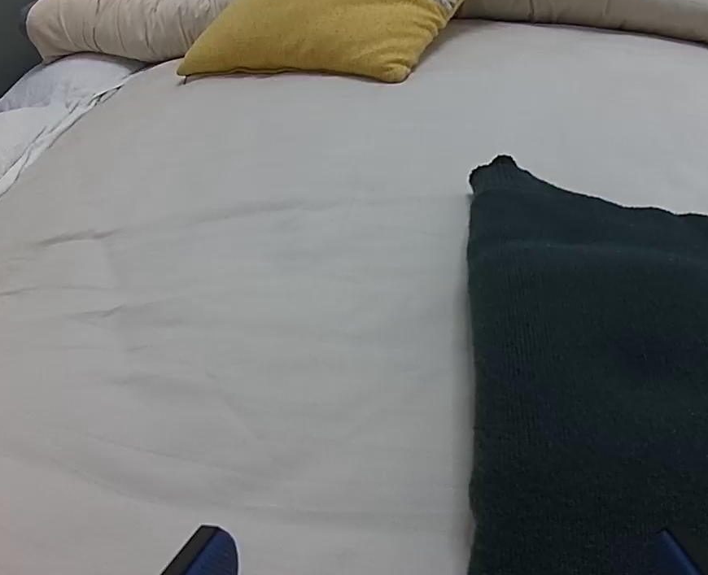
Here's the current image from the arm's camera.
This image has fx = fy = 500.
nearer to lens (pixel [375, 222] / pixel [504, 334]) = pixel [504, 334]
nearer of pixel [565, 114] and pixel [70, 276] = pixel [70, 276]
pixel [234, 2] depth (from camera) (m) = 0.680
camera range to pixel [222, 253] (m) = 0.332
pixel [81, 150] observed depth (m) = 0.601
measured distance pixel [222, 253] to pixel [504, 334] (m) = 0.208
